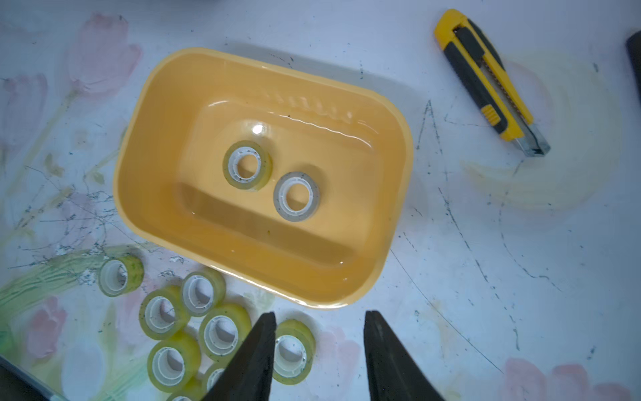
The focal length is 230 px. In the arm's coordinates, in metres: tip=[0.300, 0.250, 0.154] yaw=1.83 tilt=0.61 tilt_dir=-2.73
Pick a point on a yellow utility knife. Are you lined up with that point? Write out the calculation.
Yellow utility knife: pixel (466, 46)
Spot straight below the gripper: (332, 272)
Error right in the picture ≈ 0.130 m
Error up in the picture ≈ 0.200 m
Picture right, in the arm's axes = (cos(yaw), sin(yaw)) = (cos(1.83), sin(1.83)) = (-0.256, 0.967)
Picture up, in the arm's axes = (-sin(yaw), cos(yaw)) = (-0.967, -0.256)
Move = error right × picture right + error up × picture up = 0.130 × (-0.256, 0.967) + 0.200 × (-0.967, -0.256) = (-0.227, 0.075) m
New position = tip + move = (0.300, 0.250) + (-0.227, 0.075) = (0.073, 0.325) m
Length of the move = √((-0.227)² + 0.075²) = 0.239 m
Lined up (within 0.02 m)? 0.239 ≥ 0.02, so no
